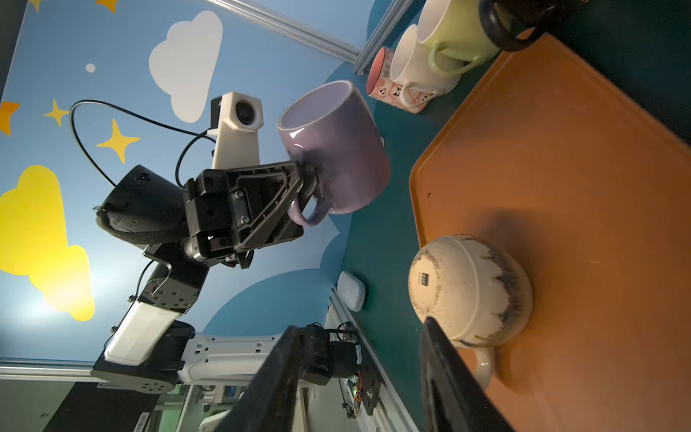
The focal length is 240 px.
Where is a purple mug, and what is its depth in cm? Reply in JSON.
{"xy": [327, 128], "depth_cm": 19.0}
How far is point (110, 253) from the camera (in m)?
0.666
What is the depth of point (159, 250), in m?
0.267
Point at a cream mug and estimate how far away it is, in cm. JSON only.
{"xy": [411, 72], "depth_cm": 38.1}
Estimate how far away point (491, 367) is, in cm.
23.5
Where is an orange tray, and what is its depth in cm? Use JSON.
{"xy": [552, 171], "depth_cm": 23.1}
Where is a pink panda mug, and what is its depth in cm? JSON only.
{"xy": [382, 89], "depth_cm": 45.7}
